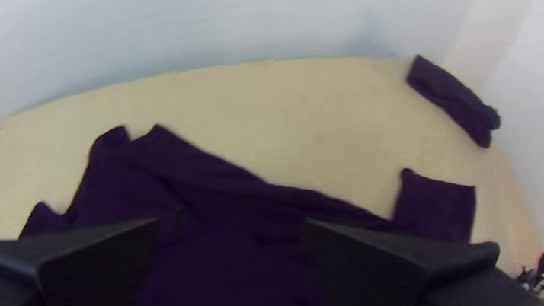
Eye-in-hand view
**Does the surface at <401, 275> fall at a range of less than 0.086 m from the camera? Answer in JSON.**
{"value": true}

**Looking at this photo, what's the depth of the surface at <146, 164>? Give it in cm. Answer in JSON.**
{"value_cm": 31.0}

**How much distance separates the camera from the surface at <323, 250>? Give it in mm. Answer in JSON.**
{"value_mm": 95}

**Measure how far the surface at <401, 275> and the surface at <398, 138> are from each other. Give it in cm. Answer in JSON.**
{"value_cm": 46.7}

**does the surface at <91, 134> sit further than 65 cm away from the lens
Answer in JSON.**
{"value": false}

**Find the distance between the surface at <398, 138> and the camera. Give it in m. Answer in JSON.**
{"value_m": 0.466}

